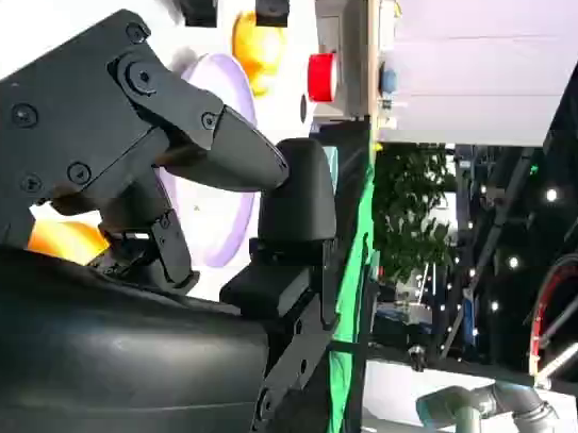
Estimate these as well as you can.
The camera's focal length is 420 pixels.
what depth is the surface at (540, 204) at About 453 cm.
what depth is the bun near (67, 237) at About 21 cm.
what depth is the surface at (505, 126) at About 261 cm.
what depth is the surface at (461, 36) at About 233 cm.
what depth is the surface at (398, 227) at About 424 cm.
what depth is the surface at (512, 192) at About 465 cm.
